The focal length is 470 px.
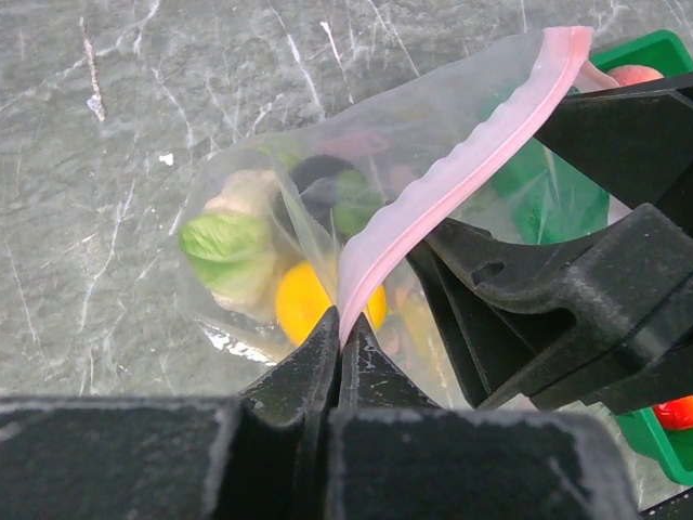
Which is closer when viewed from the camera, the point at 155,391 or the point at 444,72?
the point at 155,391

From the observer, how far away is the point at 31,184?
401mm

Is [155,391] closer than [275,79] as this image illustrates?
Yes

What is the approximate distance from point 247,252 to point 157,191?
0.136 meters

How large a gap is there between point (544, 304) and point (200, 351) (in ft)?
1.117

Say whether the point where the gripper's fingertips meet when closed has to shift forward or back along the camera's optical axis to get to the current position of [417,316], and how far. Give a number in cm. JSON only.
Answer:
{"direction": "forward", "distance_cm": 27.3}

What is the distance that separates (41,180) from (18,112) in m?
0.065

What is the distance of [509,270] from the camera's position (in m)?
0.119

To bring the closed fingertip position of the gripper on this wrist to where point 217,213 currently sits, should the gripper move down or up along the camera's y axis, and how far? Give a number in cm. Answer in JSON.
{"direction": "up", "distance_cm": 5.1}

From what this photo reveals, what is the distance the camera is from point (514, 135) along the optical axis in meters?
0.136

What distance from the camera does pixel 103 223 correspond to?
403 mm

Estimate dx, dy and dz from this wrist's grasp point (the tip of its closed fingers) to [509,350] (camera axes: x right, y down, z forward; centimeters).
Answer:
(5.0, 0.9, -0.7)

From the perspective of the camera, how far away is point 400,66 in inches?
18.69

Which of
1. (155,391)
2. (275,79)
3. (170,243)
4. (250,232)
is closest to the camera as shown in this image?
(250,232)

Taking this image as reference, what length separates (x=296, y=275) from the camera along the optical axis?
1.041 feet

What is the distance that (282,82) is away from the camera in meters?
0.452

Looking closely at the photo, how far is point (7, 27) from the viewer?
0.426 m

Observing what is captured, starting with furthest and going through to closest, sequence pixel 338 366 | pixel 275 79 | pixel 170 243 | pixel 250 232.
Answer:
pixel 275 79 → pixel 170 243 → pixel 250 232 → pixel 338 366

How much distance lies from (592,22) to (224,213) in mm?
480

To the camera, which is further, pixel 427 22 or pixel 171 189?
pixel 427 22

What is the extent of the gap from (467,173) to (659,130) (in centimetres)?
7.4

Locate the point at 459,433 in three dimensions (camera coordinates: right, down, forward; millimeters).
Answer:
(8, 12, 32)

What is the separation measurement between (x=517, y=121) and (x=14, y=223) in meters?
0.412

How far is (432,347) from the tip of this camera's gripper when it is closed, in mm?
288

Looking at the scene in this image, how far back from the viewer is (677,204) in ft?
0.527

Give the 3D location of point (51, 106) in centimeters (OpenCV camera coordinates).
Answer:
(-25.7, -13.4, 41.7)

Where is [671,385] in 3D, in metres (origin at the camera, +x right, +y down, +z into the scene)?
(0.080, 0.031, 0.111)
